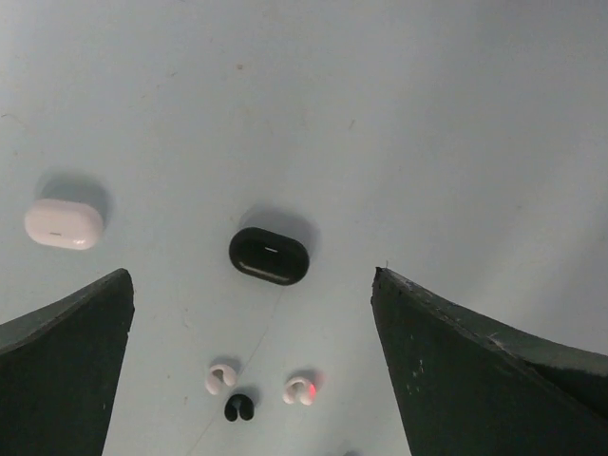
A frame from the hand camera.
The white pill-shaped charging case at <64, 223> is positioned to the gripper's left.
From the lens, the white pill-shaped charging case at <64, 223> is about 13.9 inches away.
